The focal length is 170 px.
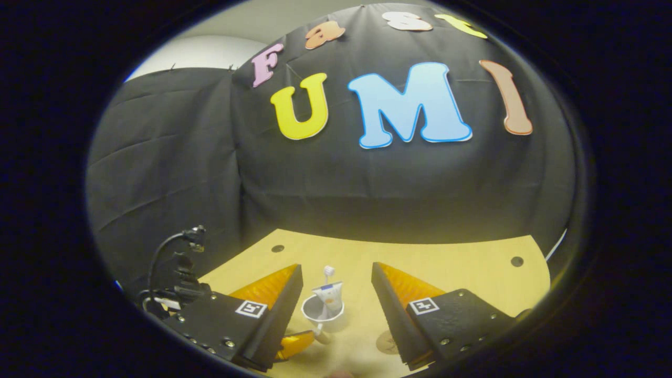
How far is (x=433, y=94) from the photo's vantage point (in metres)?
0.36

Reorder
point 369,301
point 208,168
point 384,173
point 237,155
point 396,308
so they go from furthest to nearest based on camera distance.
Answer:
1. point 237,155
2. point 208,168
3. point 384,173
4. point 369,301
5. point 396,308

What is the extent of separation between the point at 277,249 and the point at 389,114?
70.8 centimetres

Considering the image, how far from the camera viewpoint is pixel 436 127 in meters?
0.40

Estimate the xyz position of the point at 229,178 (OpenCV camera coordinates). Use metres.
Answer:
(-0.688, -0.109, 0.919)

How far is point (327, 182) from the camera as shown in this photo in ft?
2.21

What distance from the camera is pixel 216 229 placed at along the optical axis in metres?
0.84

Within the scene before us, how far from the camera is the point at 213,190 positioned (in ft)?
2.74

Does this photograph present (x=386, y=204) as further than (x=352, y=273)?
Yes

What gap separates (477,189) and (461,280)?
0.998ft

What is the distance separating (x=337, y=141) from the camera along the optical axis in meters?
0.61

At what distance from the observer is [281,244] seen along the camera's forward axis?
673 millimetres

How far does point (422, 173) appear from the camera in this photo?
46.8cm

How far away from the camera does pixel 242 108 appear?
2.702 feet

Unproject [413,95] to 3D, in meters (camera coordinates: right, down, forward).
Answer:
(0.239, -0.346, 0.397)

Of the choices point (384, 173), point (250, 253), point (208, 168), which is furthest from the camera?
point (208, 168)

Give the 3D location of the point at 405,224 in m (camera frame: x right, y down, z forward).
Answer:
(0.241, 0.124, 0.547)

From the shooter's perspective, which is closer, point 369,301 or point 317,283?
point 369,301

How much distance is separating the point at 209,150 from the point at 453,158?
1214 millimetres

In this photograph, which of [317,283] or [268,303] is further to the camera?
[317,283]

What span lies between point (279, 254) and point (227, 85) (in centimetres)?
133.8

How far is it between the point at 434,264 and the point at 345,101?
702 millimetres

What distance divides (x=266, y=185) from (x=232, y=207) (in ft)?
1.12
